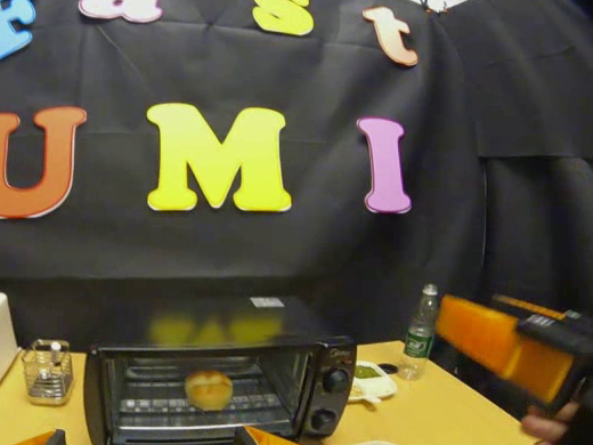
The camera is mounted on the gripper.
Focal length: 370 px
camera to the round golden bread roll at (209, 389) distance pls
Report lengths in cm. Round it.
around 42 cm
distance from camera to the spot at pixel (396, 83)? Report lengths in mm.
around 995 mm
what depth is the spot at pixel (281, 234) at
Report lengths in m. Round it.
around 0.85 m
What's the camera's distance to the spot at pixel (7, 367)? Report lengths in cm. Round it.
around 45 cm
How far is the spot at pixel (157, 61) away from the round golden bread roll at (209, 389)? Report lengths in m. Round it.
around 0.81 m
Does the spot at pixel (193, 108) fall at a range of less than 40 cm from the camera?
no
